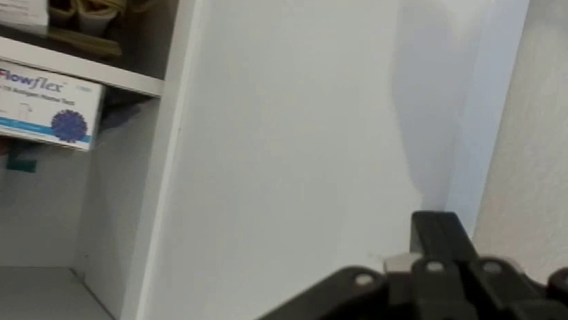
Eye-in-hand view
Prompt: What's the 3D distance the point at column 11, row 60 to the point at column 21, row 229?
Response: 32.9 centimetres

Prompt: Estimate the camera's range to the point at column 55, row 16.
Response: 48.5 centimetres

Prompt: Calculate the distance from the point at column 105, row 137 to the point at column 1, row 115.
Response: 18.9 centimetres

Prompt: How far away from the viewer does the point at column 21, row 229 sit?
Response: 71.1 centimetres

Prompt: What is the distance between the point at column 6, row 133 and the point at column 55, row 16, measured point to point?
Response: 11.3 centimetres

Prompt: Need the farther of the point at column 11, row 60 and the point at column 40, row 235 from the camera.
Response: The point at column 40, row 235

